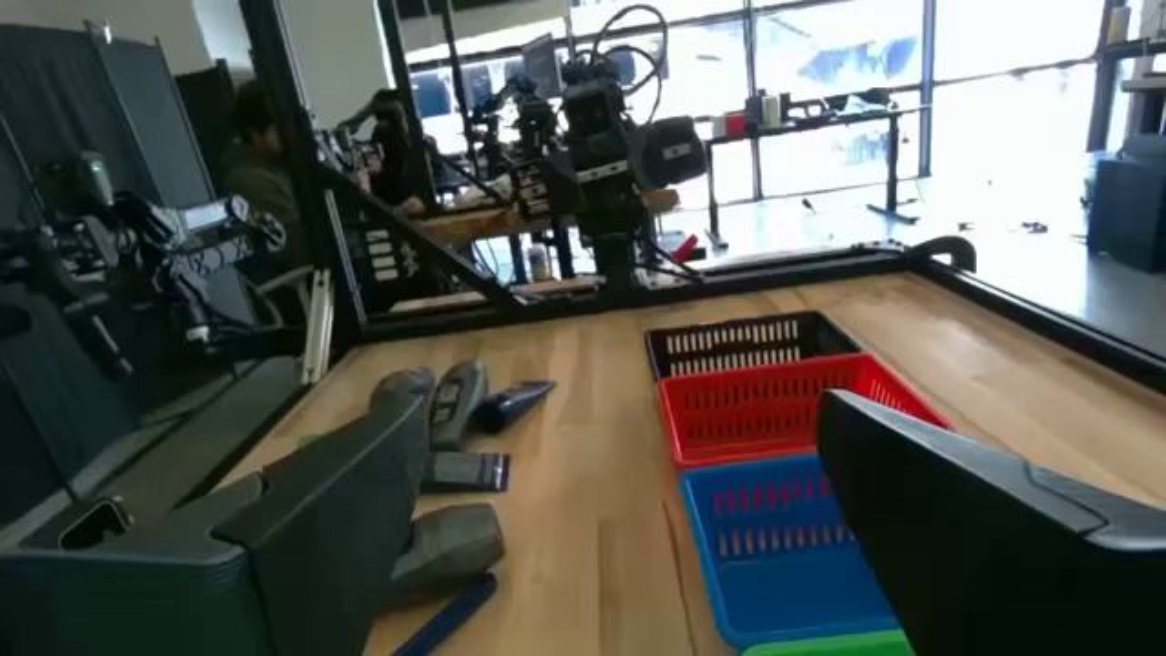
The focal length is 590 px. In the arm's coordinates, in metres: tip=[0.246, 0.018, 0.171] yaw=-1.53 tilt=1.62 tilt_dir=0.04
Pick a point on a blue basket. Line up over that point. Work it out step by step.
Blue basket: pixel (791, 585)
Where the gripper would land: below the picture
Gap right in the picture ≈ 0.064 m
Gap up in the picture ≈ 0.150 m
Picture right, in the arm's axes = (cos(yaw), sin(yaw)) = (cos(-1.53), sin(-1.53)) = (0.041, -0.999)
Picture up, in the arm's axes = (-sin(yaw), cos(yaw)) = (0.999, 0.041)
Move = gap right × picture right + gap up × picture up = 0.064 × (0.041, -0.999) + 0.150 × (0.999, 0.041) = (0.152, -0.058) m
Goal = tip + move = (0.246, 0.018) + (0.152, -0.058) = (0.398, -0.040) m
Length of the move = √(0.152² + (-0.058)²) = 0.163 m
Lined up to begin with (within 0.02 m)? 0.163 ≥ 0.02, so no
